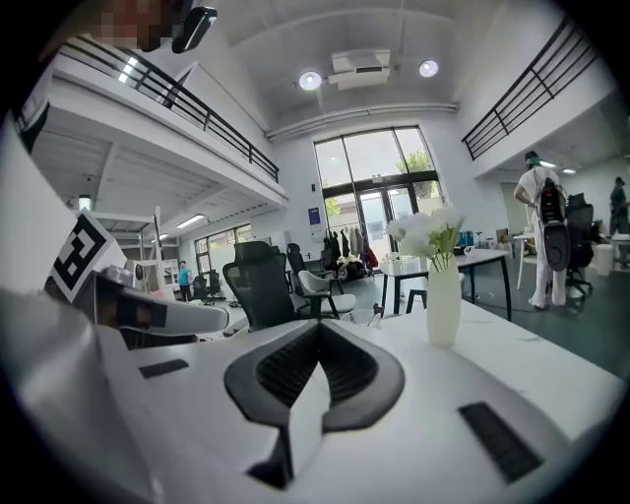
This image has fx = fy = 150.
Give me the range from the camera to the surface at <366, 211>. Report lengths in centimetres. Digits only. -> 396.2
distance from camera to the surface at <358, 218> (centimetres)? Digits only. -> 398.9
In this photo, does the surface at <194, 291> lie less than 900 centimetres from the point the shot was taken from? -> Yes.
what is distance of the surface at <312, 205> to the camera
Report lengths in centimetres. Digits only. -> 404.9
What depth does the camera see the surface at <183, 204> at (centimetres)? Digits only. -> 268.6
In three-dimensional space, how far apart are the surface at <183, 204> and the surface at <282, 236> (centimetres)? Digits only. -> 259.9
